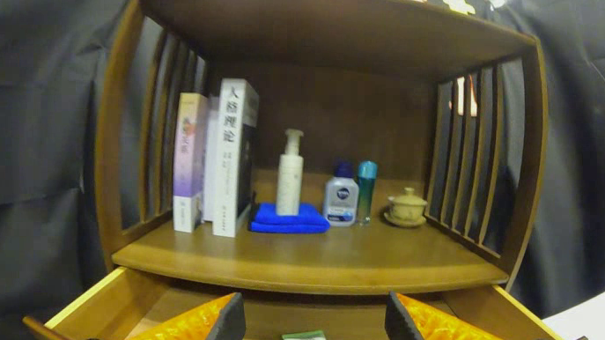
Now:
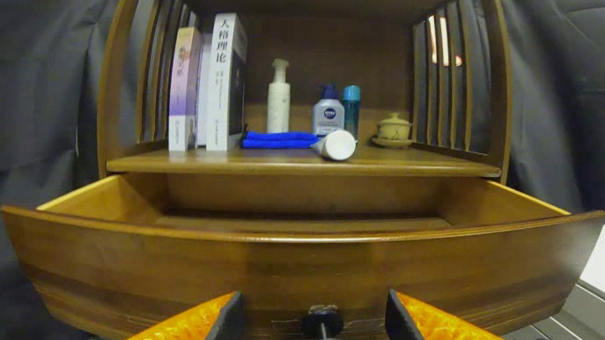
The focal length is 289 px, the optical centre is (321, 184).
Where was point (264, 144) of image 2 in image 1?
[273, 229]
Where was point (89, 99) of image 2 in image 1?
[95, 136]
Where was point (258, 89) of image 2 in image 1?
[269, 155]
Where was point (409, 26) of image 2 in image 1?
[435, 85]
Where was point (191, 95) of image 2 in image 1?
[197, 171]
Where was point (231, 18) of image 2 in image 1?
[239, 85]
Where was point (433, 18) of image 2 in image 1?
[462, 81]
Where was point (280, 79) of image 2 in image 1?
[293, 151]
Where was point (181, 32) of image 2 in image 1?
[185, 96]
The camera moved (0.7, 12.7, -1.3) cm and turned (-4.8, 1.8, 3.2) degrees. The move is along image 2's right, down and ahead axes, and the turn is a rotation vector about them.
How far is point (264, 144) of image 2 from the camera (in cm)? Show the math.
In image 1: (273, 229)
Lens distortion: too large to triangulate
Estimated depth ≈ 48.5 cm
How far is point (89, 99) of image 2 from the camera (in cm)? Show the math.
In image 1: (95, 136)
Lens distortion: too large to triangulate
Estimated depth ≈ 68.2 cm
